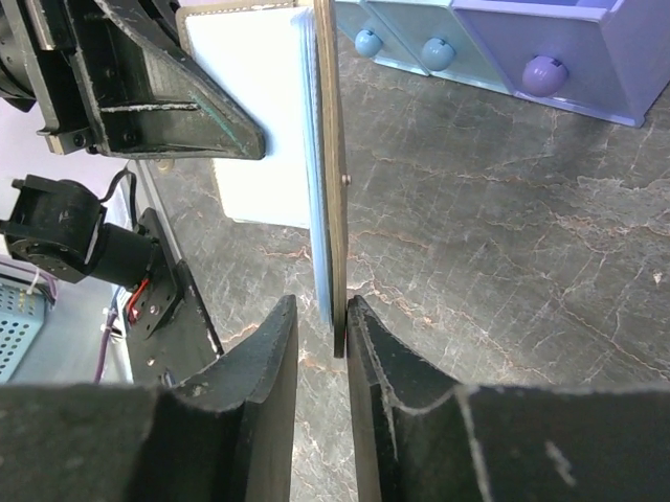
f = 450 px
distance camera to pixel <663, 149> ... 20.2 centimeters.
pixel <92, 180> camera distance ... 74.4 centimeters.
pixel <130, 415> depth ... 3.3 centimeters.
